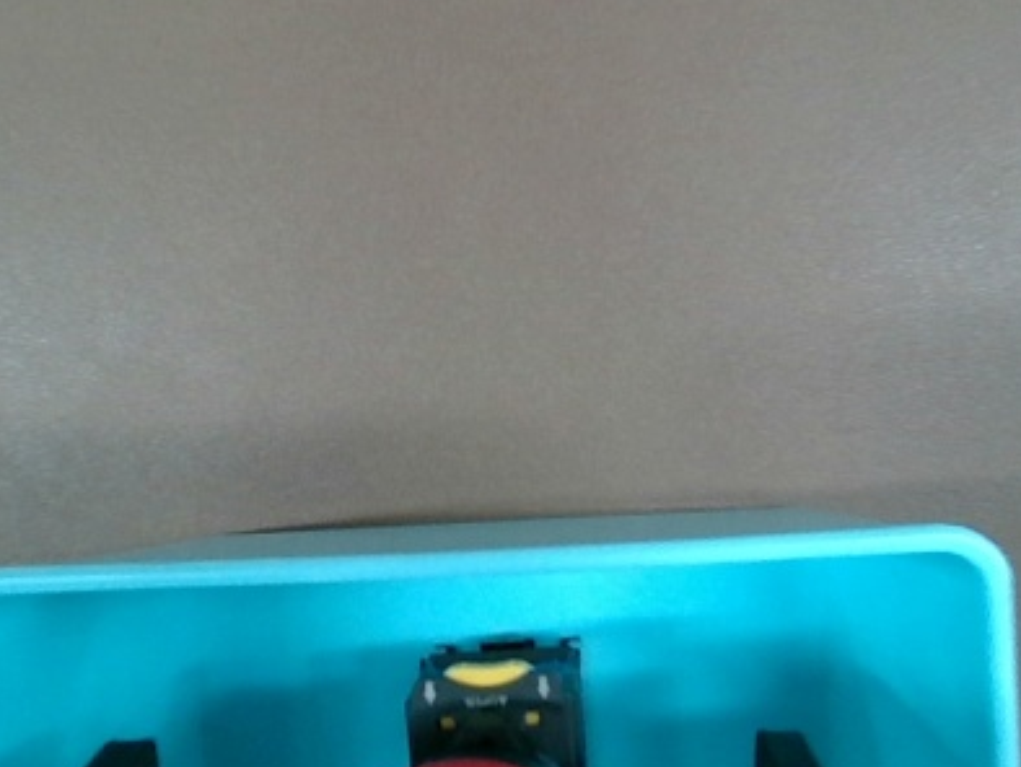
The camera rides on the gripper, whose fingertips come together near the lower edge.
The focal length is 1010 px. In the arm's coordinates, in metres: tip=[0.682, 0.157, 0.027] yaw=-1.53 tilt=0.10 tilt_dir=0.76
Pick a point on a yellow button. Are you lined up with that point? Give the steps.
Yellow button: at (470, 672)
Where the gripper would land: (463, 758)
Error right in the image ≈ 0.004 m
Error up in the image ≈ 0.019 m
Image right, in the arm's axes = (cos(yaw), sin(yaw)) = (cos(-1.53), sin(-1.53)) = (0.041, -0.999)
Image up, in the arm's axes = (-sin(yaw), cos(yaw)) = (0.999, 0.041)
Move = error right · image right + error up · image up = 0.004 · (0.041, -0.999) + 0.019 · (0.999, 0.041) = (0.019, -0.003) m
Goal = tip + move = (0.682, 0.157) + (0.019, -0.003) = (0.701, 0.154) m
Distance to move = √(0.019² + (-0.003)²) = 0.019 m
Lined up (within 0.02 m)? 0.019 < 0.02, so yes
